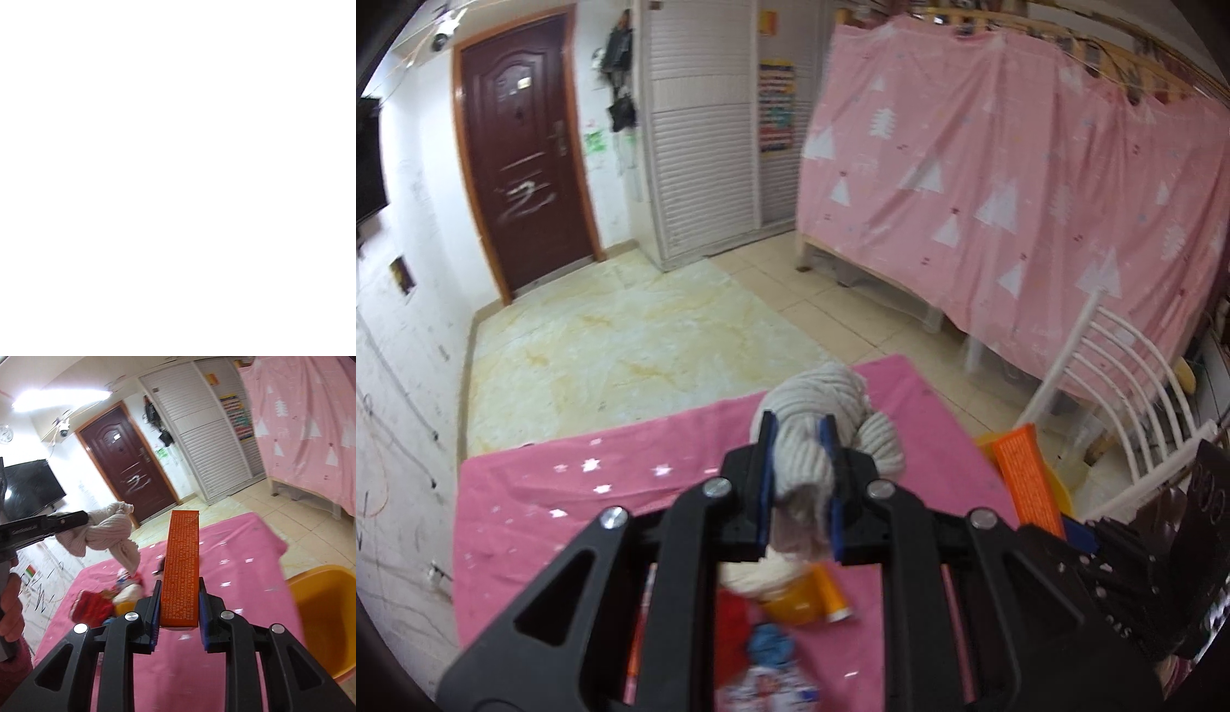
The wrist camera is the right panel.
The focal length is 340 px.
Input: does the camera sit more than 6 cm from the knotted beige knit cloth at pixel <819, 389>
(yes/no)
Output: Yes.
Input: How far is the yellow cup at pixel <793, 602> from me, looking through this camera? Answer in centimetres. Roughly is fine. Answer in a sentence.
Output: Measured from the camera, the yellow cup at pixel <793, 602> is 17 cm away.
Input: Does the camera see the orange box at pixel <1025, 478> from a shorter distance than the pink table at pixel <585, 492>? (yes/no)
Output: Yes.
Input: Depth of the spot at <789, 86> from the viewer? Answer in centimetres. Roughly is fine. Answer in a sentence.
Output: Along the camera's viewing axis, the spot at <789, 86> is 186 cm out.
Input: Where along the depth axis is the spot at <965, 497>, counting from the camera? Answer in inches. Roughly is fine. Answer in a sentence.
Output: The estimated depth of the spot at <965, 497> from the camera is 10 in.
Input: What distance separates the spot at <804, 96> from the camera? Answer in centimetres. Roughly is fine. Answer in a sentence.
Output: Measured from the camera, the spot at <804, 96> is 199 cm away.
